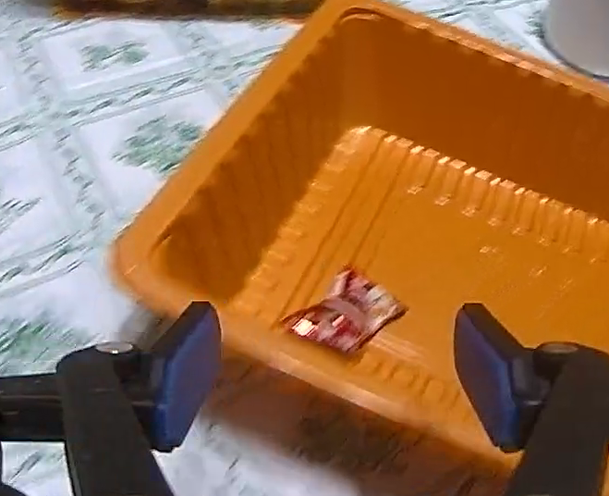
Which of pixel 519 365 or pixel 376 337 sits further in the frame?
pixel 376 337

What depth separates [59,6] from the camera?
0.417 meters

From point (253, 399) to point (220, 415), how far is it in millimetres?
15

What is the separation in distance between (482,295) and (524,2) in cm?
28.3

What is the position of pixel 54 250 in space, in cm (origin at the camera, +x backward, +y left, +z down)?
(-30.5, 11.5, 0.3)

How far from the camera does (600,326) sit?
0.313 metres

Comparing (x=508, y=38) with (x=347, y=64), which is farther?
(x=508, y=38)

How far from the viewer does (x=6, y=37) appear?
15.39 inches

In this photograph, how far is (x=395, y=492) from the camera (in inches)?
10.10

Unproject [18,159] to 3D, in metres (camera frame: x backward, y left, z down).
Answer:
(-0.335, 0.149, -0.042)

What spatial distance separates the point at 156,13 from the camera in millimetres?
422

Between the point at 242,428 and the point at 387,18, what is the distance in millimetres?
215

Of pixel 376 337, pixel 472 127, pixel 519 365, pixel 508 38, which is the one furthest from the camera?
pixel 508 38

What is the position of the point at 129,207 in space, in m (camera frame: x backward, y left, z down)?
(-0.326, 0.084, -0.018)

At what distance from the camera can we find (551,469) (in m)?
0.071

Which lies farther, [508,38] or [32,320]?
[508,38]

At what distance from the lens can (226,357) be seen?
0.283 m

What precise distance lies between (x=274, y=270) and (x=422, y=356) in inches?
3.02

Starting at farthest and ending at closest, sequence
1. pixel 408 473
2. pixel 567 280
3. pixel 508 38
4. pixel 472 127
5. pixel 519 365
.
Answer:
pixel 508 38 > pixel 472 127 > pixel 567 280 > pixel 408 473 > pixel 519 365

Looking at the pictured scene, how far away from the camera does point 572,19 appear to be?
420mm

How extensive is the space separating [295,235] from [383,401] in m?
0.133

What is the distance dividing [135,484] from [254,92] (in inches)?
9.38

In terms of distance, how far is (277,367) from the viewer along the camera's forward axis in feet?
0.701
